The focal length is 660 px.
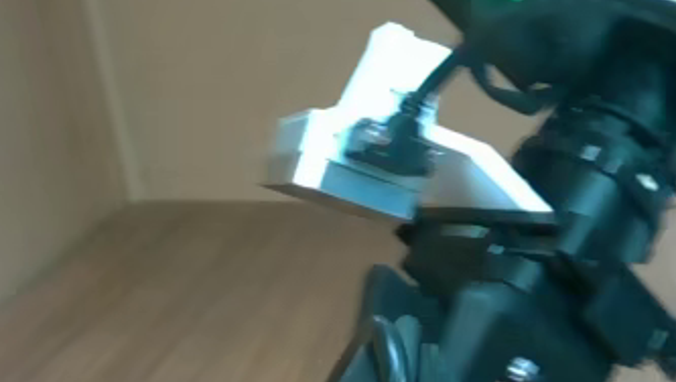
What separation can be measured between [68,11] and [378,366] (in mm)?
940

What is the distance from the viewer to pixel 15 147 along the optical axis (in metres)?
0.840

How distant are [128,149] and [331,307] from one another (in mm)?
472

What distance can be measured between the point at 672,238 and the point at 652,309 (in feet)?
2.060

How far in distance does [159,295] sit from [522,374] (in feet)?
2.154

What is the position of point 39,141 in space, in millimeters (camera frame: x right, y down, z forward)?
(-378, -65, 879)

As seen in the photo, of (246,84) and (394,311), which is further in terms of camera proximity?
(246,84)

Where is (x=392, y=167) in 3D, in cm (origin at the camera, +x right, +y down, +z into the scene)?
(1.6, -0.7, 19.2)

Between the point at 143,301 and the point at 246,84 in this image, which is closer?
the point at 143,301

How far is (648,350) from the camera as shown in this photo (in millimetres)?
189

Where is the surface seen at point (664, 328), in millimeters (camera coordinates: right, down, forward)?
(98, 41, 191)

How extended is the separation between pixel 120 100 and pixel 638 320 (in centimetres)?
91.1

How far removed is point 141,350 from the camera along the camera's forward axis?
0.693 meters

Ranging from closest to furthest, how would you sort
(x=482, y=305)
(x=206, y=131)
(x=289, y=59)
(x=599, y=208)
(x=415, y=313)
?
(x=482, y=305) < (x=599, y=208) < (x=415, y=313) < (x=289, y=59) < (x=206, y=131)

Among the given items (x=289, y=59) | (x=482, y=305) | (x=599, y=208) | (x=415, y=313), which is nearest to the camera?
(x=482, y=305)

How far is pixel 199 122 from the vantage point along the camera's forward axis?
3.179ft

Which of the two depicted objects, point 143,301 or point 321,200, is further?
point 143,301

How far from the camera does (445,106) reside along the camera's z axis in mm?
860

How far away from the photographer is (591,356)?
18.7 centimetres

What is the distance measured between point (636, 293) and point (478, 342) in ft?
0.167

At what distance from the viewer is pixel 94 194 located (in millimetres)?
982

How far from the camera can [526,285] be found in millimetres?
181

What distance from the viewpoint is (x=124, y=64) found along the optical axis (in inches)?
37.67
